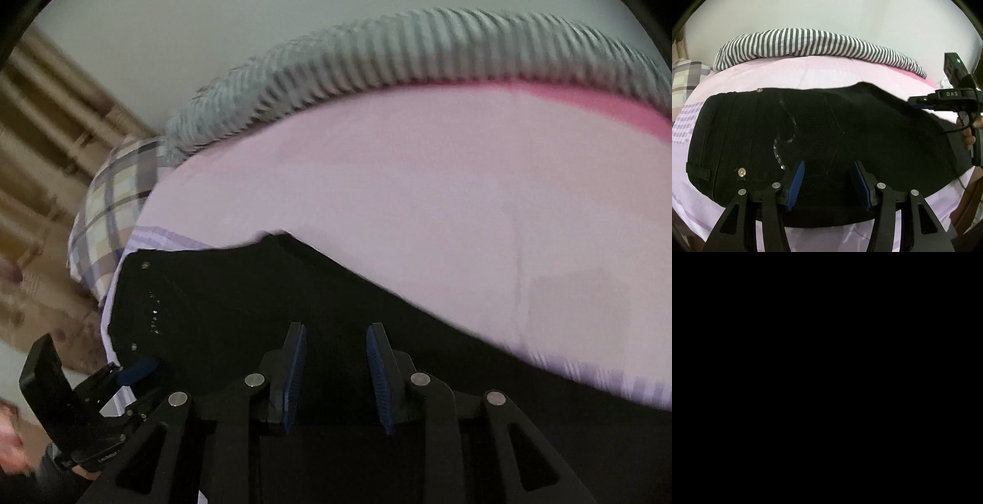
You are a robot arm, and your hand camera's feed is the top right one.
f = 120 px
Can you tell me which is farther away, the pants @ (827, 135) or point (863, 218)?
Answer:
The pants @ (827, 135) is the more distant one.
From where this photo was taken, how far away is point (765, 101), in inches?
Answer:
Depth: 5.9 inches.
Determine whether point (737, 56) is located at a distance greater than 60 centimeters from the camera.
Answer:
No.
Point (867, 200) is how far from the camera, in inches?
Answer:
2.6 inches.
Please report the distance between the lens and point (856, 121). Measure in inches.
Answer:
Approximately 6.9 inches.
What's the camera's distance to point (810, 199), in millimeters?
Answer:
It's about 114 millimeters away.
